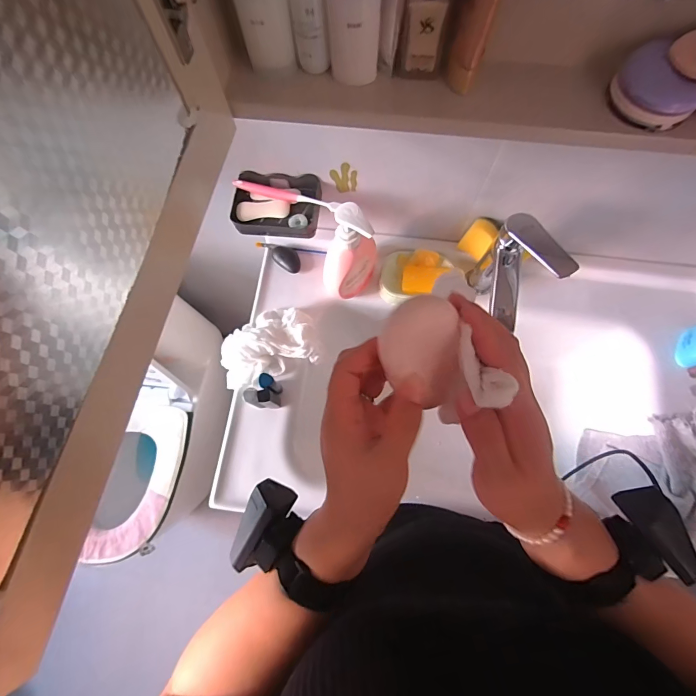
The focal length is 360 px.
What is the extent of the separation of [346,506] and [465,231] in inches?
20.79

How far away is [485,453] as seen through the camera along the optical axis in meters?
0.230

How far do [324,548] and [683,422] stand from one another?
0.626 m

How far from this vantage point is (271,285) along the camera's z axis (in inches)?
27.24

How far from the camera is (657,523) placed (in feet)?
0.842

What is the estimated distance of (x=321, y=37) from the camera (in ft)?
1.058

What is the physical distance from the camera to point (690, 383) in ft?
1.997

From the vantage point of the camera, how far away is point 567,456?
0.699 m

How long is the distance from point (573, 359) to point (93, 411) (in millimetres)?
755

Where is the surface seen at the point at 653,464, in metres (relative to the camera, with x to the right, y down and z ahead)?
(0.493, 0.188, 0.587)

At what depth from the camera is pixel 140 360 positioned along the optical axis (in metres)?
0.280

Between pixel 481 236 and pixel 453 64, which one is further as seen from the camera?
pixel 481 236

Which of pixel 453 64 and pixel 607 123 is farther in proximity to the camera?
pixel 607 123

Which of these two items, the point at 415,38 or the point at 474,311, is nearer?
the point at 474,311

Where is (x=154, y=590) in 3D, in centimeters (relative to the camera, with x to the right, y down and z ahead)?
(-74.8, 93.7, 140.9)

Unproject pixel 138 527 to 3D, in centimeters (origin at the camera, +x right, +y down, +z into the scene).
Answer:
(-56.1, 47.9, 97.3)

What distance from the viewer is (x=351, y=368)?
247 millimetres

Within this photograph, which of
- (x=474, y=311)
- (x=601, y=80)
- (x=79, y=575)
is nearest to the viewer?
(x=474, y=311)

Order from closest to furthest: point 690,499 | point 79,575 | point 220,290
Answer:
point 690,499 < point 220,290 < point 79,575

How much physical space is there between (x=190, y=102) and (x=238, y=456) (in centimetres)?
48.3

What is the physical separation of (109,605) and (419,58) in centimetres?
183.0

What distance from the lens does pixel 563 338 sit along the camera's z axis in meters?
0.705

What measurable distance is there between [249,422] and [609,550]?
0.491m
